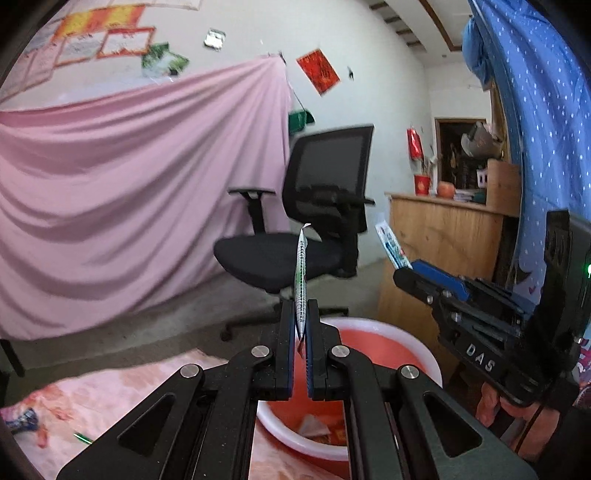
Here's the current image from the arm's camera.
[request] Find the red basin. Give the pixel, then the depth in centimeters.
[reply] x=424, y=353, 28.9 cm
